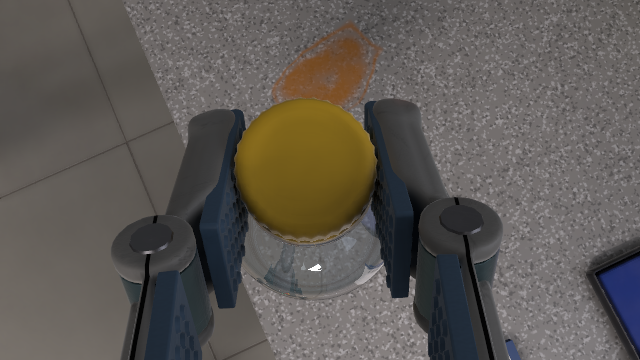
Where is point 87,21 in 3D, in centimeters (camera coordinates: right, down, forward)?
(-62.4, -42.5, 152.2)

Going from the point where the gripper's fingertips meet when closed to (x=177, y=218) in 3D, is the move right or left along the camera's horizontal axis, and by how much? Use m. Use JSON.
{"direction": "left", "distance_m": 0.024}

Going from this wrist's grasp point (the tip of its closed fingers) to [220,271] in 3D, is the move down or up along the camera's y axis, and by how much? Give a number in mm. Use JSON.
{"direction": "down", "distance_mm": 19}

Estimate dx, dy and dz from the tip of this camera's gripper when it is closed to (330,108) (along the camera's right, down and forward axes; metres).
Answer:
(0.005, -0.015, -0.014)

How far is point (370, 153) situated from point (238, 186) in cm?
2.9

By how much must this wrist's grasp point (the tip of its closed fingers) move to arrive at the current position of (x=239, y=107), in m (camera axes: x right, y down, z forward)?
(-0.072, -0.067, 0.394)

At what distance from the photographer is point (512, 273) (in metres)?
0.502

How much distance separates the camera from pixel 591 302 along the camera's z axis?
49.7cm

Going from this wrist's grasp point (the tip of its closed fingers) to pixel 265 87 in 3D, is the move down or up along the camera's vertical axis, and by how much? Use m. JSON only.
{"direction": "up", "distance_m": 0.087}

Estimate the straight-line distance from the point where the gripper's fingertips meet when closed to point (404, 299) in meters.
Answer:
0.386

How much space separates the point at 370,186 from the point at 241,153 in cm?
2.8

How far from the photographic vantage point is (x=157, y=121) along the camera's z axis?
147.3 cm

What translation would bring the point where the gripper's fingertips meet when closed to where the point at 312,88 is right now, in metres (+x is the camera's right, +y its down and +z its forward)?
(-0.004, -0.085, 0.396)

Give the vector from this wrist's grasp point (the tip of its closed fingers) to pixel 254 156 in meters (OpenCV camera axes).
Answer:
(-0.011, -0.005, -0.016)

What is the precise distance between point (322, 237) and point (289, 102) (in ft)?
0.099

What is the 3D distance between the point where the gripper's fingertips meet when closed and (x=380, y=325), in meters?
0.385

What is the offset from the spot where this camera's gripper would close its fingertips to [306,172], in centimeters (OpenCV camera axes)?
(0.0, -0.1, -1.7)

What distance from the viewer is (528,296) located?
1.634 ft

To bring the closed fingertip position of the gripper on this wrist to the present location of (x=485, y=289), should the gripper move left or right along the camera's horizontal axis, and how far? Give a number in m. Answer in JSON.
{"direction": "right", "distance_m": 0.032}

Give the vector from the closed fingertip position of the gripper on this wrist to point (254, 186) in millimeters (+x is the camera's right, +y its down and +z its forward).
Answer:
(-11, 2, -17)
